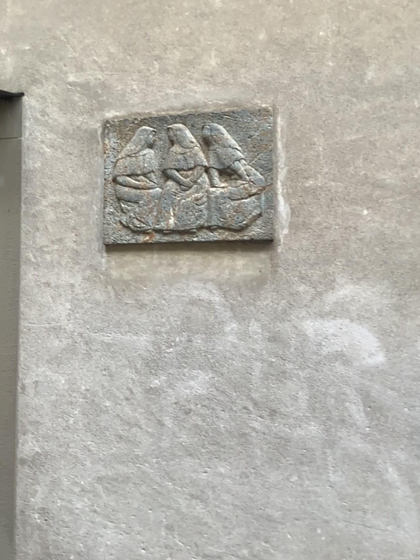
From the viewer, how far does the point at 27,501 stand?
2615mm

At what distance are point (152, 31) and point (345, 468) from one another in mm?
2112

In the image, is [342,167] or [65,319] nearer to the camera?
[342,167]

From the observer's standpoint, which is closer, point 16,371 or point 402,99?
point 402,99

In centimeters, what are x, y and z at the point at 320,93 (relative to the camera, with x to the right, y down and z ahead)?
(48, -81, 250)

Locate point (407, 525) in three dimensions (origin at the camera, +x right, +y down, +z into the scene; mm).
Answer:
(782, 973, 2340)

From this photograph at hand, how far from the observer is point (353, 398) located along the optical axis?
240 centimetres

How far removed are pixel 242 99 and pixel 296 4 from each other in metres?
0.48

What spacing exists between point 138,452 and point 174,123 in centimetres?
147

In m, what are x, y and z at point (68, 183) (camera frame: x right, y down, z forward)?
(-0.66, -0.45, 2.67)

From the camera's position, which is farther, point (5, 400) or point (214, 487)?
point (5, 400)

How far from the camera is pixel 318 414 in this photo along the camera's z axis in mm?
2424

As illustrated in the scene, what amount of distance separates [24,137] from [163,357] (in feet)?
4.08

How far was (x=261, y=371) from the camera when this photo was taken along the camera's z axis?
2.48m

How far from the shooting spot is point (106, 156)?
2.61 m

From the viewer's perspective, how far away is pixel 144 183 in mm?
2574

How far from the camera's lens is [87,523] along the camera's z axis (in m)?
2.57

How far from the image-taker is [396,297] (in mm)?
2391

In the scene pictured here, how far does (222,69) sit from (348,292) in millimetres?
1138

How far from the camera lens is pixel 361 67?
2.48m

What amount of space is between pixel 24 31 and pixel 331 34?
147 cm
